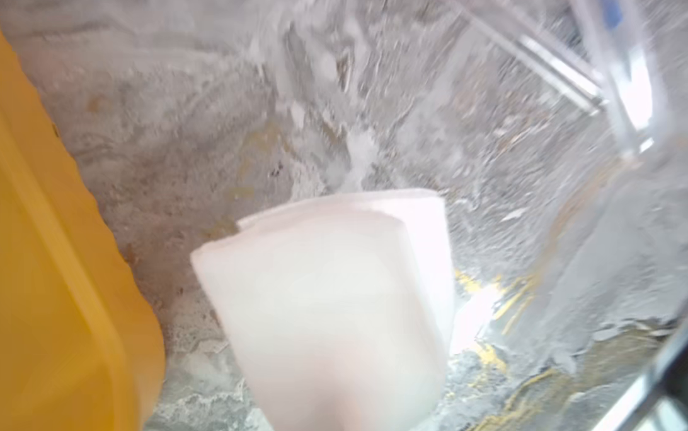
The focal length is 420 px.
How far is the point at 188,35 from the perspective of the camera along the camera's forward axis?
0.639 feet

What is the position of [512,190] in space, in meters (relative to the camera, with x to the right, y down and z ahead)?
(0.084, -0.012, 0.205)

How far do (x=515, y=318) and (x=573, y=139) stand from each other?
89mm

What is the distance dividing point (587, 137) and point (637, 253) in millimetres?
62

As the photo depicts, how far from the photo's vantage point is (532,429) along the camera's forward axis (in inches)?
8.00

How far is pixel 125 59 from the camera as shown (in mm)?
192

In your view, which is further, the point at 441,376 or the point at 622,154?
the point at 622,154

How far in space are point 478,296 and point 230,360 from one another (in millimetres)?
119

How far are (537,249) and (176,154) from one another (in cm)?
17.5

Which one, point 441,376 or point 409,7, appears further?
point 409,7

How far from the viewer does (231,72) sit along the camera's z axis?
19.6 centimetres

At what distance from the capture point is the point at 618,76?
8.31 inches

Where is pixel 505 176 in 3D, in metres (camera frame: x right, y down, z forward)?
(0.080, -0.018, 0.205)

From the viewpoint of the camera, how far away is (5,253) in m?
0.183

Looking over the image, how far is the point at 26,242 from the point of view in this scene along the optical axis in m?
0.183

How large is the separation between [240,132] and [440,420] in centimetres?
15.7

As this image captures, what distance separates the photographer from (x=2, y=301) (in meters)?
0.182

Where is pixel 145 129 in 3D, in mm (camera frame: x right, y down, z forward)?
(-86, -35, 192)

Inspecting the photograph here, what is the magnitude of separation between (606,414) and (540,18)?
0.625 feet

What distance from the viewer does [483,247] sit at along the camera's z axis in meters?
0.203
